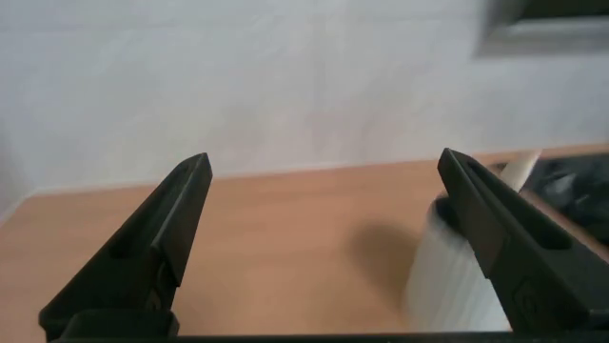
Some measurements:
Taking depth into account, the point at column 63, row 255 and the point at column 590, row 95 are 156.5 centimeters apart.
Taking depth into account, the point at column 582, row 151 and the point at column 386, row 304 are 107.2 centimeters apart.
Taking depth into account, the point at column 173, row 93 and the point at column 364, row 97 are 50.6 centimeters apart.
